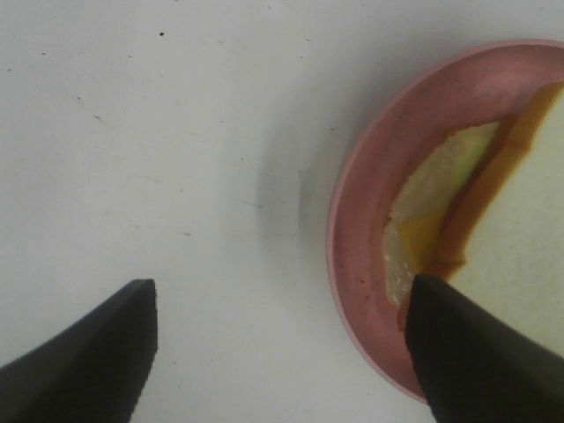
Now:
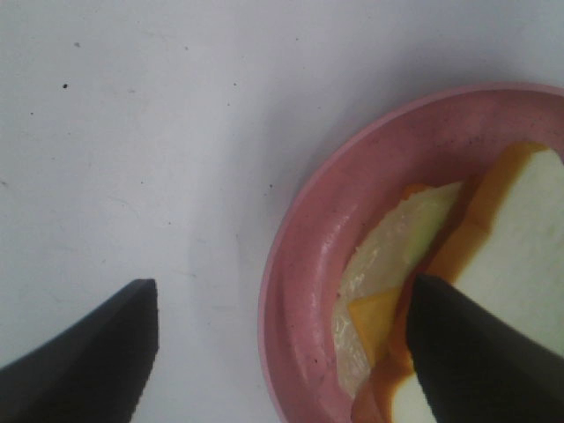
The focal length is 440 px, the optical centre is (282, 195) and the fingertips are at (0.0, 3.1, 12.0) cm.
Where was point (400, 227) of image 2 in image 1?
[445, 160]
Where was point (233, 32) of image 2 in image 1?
out of view
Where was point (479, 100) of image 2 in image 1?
[514, 54]
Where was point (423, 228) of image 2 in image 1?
[466, 159]
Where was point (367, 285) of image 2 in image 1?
[416, 208]
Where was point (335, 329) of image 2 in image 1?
[385, 248]
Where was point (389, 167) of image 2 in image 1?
[435, 114]
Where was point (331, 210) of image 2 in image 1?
[386, 149]
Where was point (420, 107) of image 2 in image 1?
[470, 56]
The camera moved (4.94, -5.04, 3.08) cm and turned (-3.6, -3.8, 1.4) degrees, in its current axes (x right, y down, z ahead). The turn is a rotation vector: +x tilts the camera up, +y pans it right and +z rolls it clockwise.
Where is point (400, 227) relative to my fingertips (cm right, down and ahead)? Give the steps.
In image 1: (445, 160)
Lens distortion: small
Without the rotation = (445, 160) rotated by (3.6, 3.8, -1.4) degrees = (479, 126)
Shift in y = 126 − 227 = -101 px
Pixels from centre = 126 − 195 = -69 px
Depth = (focal length × move down − pixels from centre × move ahead) / shift = (440 × (-5.04) − (-69) × 3.08) / (-101) = (-2217.6 − (-212.52)) / (-101) = -2005.08 / (-101) = 19.9 cm
Right of the camera = (x − centre x) × depth / focal length = (400 − 282) × 19.9 / 440 = 5.3 cm
Down from the camera = (y − centre y) × depth / focal length = (227 − 195) × 19.9 / 440 = 1.4 cm
Offset = (right, down, depth) − fingertips = (5.3, 1.4, 19.9) − (0.0, 3.1, 12.0) = (5.3, -1.7, 7.9) cm
Would the fingertips close on that exact spot? no
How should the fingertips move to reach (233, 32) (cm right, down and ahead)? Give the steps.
In image 1: out of view, so can't triangulate
Depth ≈ 20.6 cm
Right of the camera = (x − centre x) × depth / focal length = (233 − 282) × 20.6 / 440 = -2.3 cm
Down from the camera = (y − centre y) × depth / focal length = (32 − 195) × 20.6 / 440 = -7.6 cm
Offset = (right, down, depth) − fingertips = (-2.3, -7.6, 20.6) − (0.0, 3.1, 12.0) = (-2.3, -10.7, 8.6) cm
Would the fingertips close on that exact spot? no
